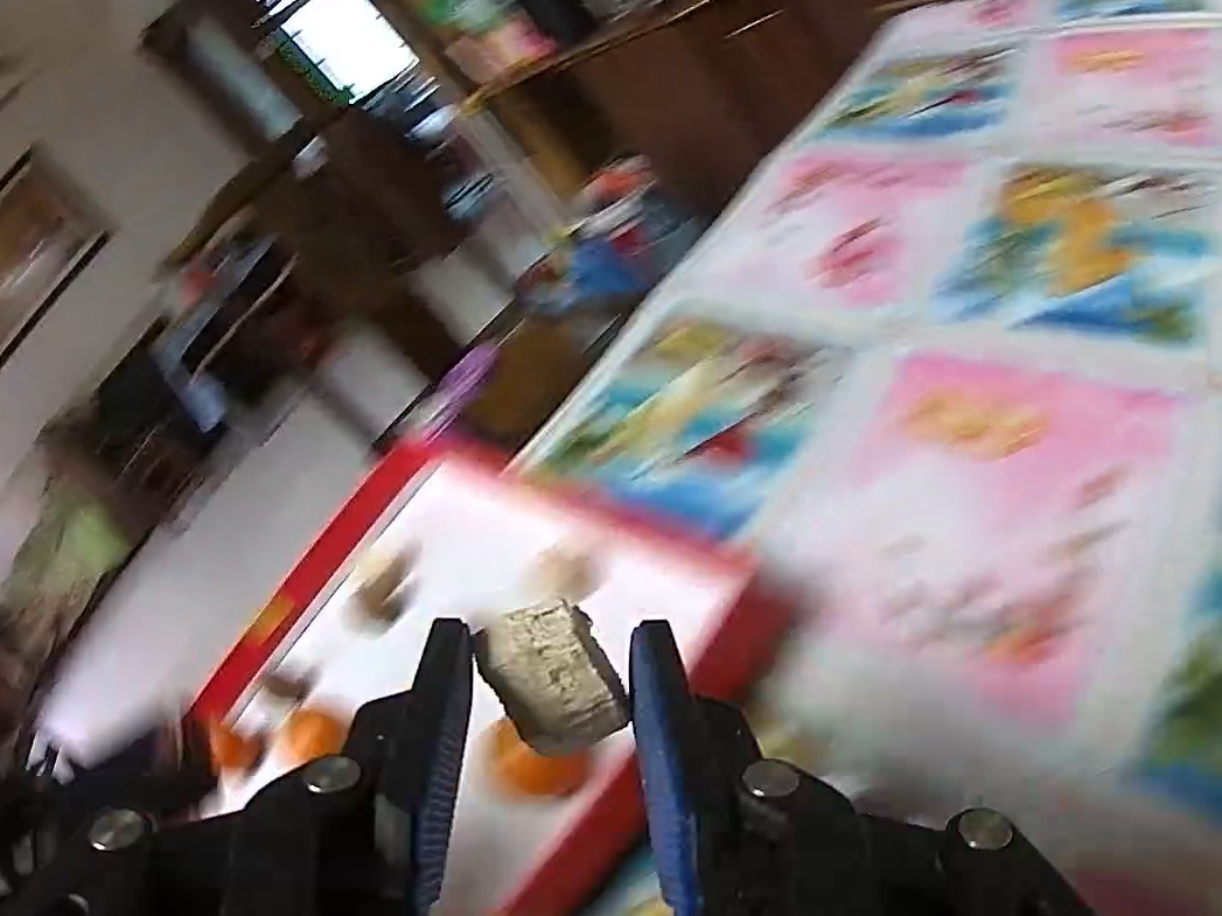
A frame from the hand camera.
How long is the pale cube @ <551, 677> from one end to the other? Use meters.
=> Around 0.027 meters.
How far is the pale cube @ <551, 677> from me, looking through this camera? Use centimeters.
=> Around 11.7 centimeters.
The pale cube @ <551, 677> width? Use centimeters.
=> Around 1.9 centimeters.
